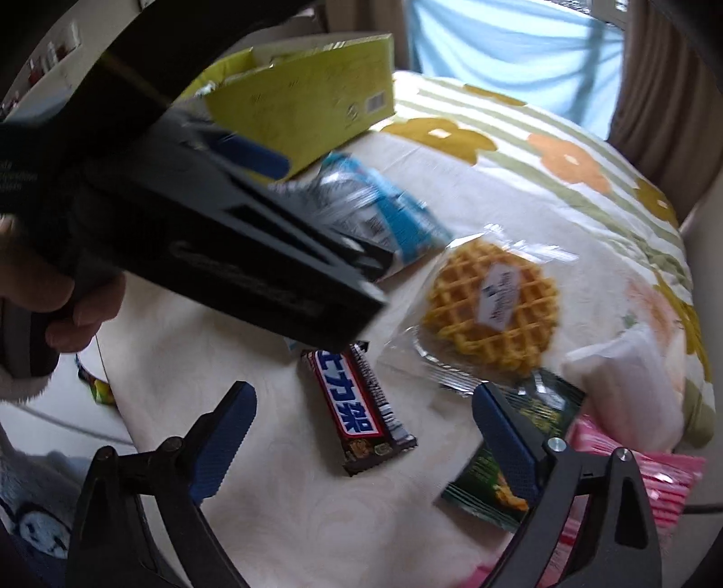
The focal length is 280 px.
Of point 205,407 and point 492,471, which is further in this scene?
point 205,407

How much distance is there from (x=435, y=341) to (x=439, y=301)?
0.025m

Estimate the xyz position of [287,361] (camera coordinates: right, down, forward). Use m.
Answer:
(-0.047, 0.033, 0.165)

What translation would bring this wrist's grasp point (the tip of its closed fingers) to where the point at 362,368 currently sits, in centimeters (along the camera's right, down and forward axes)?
(-0.1, -0.5, 1.3)

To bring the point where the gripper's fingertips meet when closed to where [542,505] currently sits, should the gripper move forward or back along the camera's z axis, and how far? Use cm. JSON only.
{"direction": "back", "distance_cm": 8.6}

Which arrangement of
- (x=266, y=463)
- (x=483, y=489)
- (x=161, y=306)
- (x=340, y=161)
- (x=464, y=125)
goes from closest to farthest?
1. (x=483, y=489)
2. (x=266, y=463)
3. (x=340, y=161)
4. (x=161, y=306)
5. (x=464, y=125)

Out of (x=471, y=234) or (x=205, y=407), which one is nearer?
(x=205, y=407)

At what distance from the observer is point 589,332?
0.152 m

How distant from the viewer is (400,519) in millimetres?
115

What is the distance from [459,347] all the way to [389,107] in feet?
1.017

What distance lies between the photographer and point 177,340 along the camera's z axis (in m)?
0.180

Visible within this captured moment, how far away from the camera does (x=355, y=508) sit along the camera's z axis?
0.120 metres

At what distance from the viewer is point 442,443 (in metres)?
0.133

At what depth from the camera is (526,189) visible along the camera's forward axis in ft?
1.639

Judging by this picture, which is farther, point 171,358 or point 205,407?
point 171,358

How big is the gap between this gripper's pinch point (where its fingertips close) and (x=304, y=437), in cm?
5.1

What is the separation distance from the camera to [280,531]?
0.113 meters

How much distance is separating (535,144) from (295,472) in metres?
0.902

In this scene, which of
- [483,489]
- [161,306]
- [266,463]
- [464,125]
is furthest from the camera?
[464,125]

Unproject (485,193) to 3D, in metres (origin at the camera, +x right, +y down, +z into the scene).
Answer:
(0.113, -0.105, 0.221)

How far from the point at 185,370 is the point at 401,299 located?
161mm

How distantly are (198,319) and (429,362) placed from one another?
0.170 m

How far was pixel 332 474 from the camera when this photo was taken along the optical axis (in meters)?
0.130

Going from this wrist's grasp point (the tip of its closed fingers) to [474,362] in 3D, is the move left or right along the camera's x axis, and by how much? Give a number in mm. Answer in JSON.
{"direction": "right", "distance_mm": 63}

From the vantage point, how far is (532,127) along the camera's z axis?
0.630 m

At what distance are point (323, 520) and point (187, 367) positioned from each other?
5.42 inches

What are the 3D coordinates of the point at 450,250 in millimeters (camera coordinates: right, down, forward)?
(64, -42, 194)
